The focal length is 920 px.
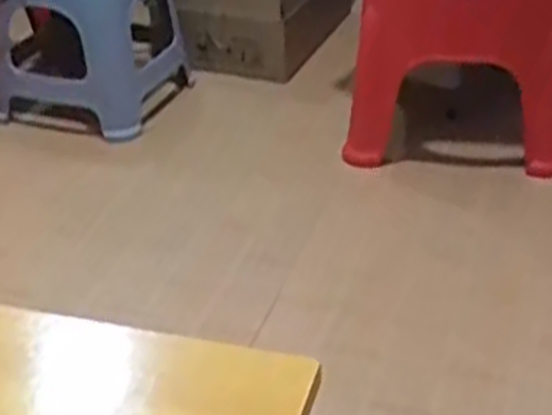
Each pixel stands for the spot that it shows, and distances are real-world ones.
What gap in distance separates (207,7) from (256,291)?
29.22 inches

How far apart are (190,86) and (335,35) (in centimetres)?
36.7

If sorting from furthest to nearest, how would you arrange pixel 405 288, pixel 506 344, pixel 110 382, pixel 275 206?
pixel 275 206 > pixel 405 288 > pixel 506 344 > pixel 110 382

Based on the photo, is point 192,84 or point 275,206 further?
point 192,84

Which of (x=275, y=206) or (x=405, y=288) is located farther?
(x=275, y=206)

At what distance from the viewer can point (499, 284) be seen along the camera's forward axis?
4.284ft

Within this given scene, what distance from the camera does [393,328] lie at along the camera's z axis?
128.9cm

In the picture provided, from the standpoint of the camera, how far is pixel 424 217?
4.819 ft

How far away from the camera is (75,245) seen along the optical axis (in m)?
1.434

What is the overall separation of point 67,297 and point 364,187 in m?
0.524

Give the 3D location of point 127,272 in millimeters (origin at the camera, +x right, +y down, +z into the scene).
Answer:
(-220, 97, 1384)

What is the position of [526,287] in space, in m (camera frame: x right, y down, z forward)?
(0.359, 0.114, 1.303)

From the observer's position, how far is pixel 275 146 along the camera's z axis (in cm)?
175.9

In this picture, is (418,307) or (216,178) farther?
(216,178)

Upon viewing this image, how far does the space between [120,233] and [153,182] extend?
0.547ft

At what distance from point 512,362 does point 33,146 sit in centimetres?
96.9

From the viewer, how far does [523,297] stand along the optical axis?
128.2 centimetres

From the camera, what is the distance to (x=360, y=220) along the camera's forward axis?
1436 millimetres

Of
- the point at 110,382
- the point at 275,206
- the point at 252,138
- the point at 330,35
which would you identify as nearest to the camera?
the point at 110,382

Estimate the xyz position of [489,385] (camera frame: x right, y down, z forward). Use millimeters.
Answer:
(276, 230, 1179)

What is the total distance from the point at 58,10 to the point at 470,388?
37.65 inches

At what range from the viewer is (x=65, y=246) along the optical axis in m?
1.434

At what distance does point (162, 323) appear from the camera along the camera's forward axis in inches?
50.59
